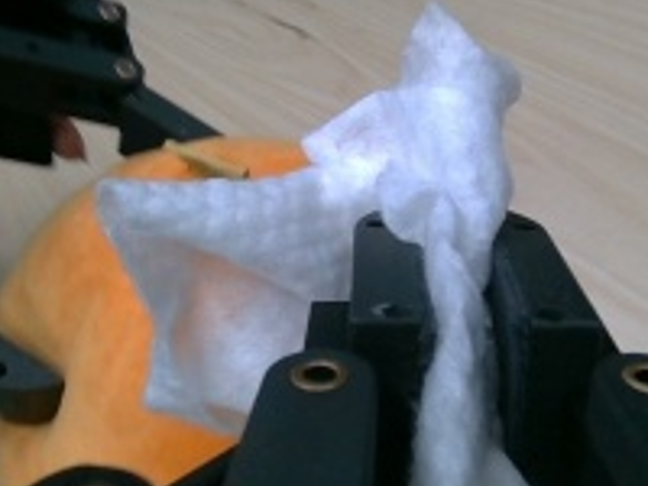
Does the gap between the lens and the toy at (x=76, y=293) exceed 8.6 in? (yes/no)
No.
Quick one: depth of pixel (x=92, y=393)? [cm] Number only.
12.5
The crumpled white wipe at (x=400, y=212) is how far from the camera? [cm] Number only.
9.7
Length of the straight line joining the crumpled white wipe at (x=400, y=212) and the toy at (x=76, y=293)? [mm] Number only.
75
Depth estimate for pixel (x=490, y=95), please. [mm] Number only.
117
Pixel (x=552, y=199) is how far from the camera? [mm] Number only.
268
